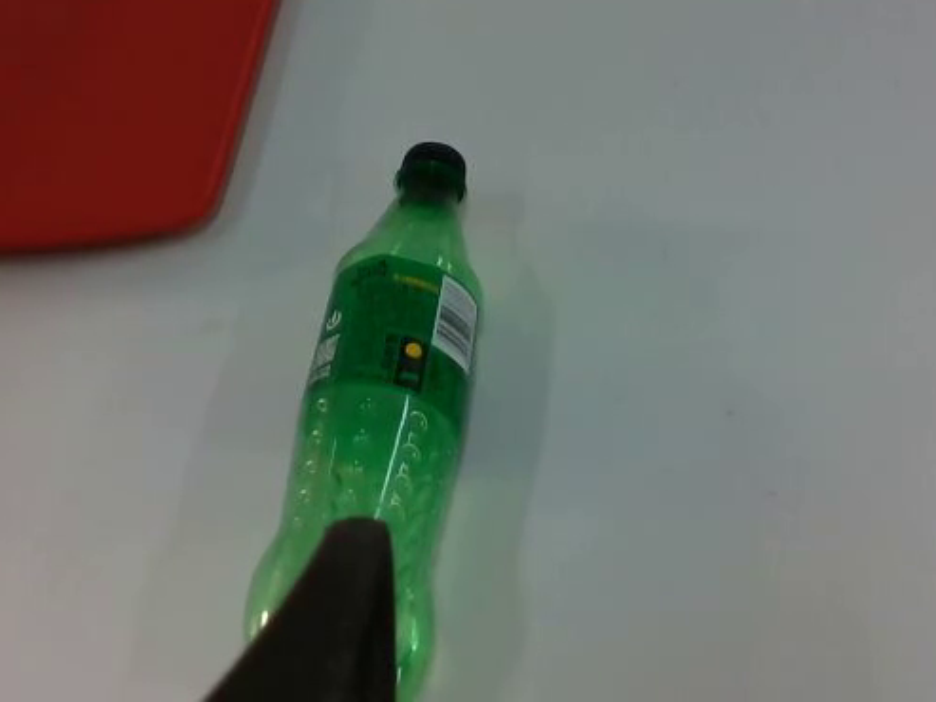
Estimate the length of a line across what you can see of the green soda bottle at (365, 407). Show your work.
Physical size ≈ 5.8 cm
Opposite edges: (307, 392), (463, 434)
Size in the image = √((463 - 307)² + (434 - 392)²) = 162 px
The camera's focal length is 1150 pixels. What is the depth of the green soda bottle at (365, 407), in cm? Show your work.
Distance = focal length × physical size / size in the image = 1150 × 5.8 / 162 = 41.2 cm
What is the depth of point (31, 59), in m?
0.62
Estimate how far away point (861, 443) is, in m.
0.45
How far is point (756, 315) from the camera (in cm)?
49.0
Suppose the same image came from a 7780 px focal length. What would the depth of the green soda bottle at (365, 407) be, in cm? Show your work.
Distance = focal length × physical size / size in the image = 7780 × 5.8 / 162 = 278.5 cm
